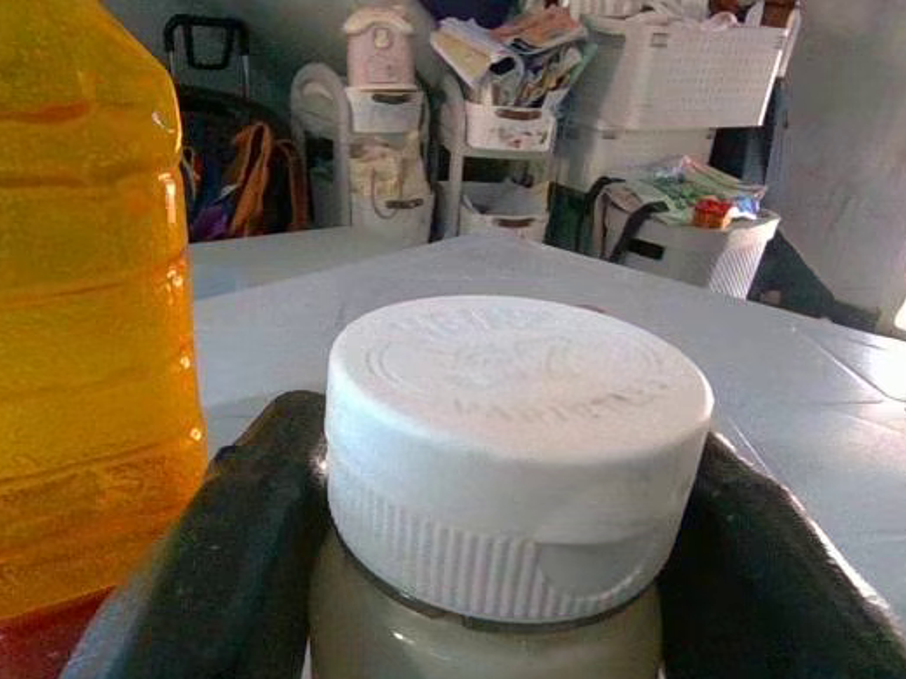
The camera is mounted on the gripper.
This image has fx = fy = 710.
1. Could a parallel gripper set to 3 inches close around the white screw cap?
Yes
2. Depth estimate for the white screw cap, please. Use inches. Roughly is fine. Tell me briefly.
Estimated at 2 inches.
